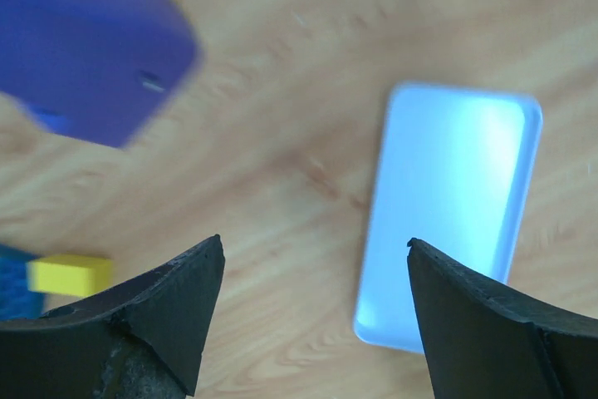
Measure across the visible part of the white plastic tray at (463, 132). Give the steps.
Physical size ~ 10.6 cm
Edges: (371, 207), (518, 232)
Size in pixels = sqrt((518 - 371)**2 + (232 - 207)**2) = 149 px
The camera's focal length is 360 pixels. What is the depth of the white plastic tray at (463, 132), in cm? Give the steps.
Depth = focal length * physical size / size in pixels = 360 * 10.6 / 149 = 25.6 cm
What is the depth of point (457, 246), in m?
0.263
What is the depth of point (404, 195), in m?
0.262
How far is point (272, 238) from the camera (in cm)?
28.2
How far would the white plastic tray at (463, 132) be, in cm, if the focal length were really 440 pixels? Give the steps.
Depth = focal length * physical size / size in pixels = 440 * 10.6 / 149 = 31.3 cm
